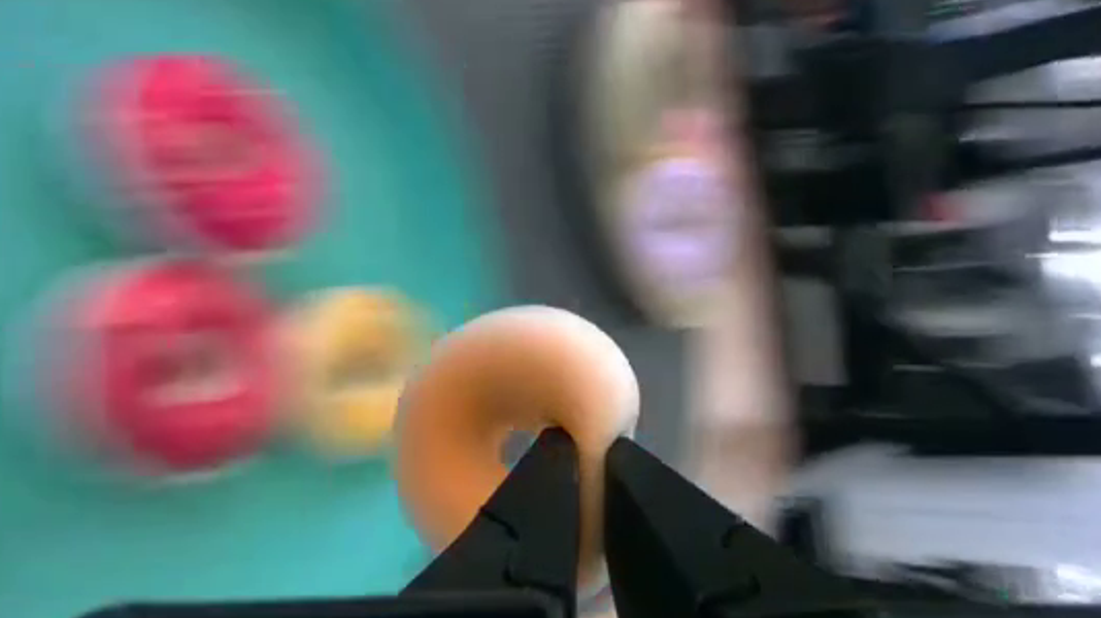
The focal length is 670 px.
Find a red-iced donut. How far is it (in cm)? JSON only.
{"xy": [211, 161], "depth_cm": 14.7}
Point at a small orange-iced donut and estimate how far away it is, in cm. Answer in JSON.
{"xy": [526, 371], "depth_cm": 11.0}
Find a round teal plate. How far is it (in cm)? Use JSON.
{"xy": [15, 542], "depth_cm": 11.9}
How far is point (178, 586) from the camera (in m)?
0.145
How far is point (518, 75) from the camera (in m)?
0.291
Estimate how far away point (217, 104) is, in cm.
14.9
